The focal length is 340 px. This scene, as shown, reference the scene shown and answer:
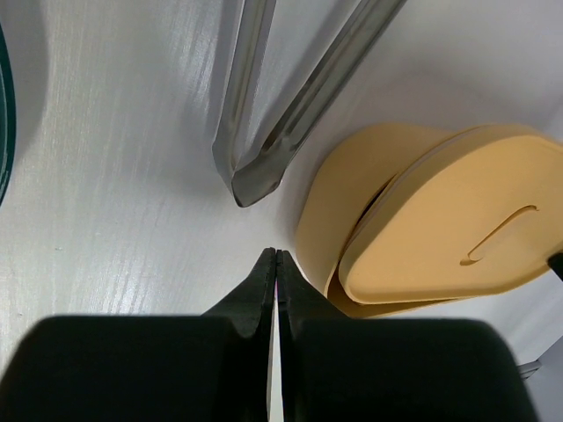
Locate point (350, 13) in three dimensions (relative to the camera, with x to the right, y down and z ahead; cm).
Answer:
(2.6, -7.8, 13.3)

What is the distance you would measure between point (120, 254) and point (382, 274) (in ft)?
0.391

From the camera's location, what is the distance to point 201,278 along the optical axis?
0.181 metres

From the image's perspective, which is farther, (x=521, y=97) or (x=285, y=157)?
(x=521, y=97)

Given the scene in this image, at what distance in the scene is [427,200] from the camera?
12.7cm

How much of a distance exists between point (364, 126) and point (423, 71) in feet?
0.123

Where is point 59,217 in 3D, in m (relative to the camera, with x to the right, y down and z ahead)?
(-0.087, 0.001, 0.132)

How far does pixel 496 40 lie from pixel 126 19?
0.171m

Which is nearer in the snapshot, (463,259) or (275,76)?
(275,76)

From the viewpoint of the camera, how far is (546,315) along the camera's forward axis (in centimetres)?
51.8

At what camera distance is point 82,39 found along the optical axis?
10.4 cm

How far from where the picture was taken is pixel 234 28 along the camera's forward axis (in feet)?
0.391

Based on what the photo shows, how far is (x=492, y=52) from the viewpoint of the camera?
0.173 m

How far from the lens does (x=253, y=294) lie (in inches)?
3.69

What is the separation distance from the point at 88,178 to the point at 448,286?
0.631ft

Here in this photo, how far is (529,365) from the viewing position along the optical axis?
698 millimetres

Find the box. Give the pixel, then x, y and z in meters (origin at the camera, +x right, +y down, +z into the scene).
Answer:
(321, 202), at (0.018, -0.005, 0.157)

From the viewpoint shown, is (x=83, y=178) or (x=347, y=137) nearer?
(x=83, y=178)
